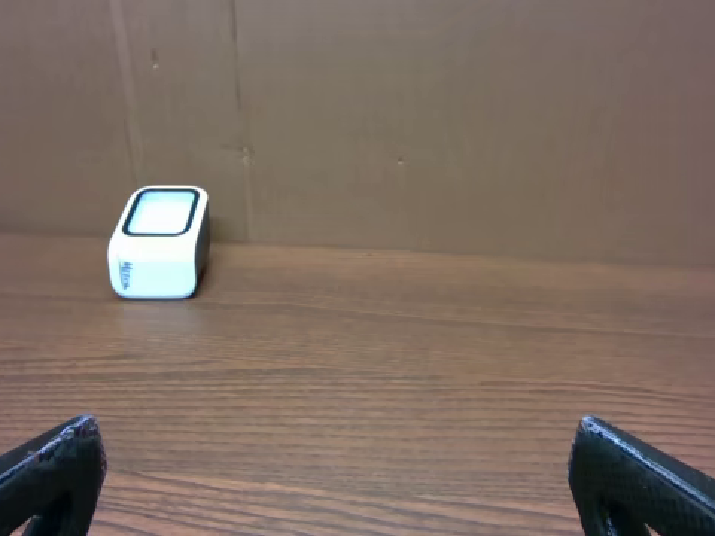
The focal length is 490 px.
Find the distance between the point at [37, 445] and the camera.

2.9 inches from the camera.

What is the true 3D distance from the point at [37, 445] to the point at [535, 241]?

It's about 24.4 inches.

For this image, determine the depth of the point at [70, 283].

20.6 inches.

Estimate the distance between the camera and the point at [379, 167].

Roughly 23.4 inches.

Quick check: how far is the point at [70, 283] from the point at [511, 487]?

About 19.1 inches apart.

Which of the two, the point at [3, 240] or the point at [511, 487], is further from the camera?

The point at [3, 240] is the farther one.

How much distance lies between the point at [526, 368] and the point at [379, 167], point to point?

About 11.7 inches.

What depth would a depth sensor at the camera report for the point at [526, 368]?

It's about 16.6 inches away.

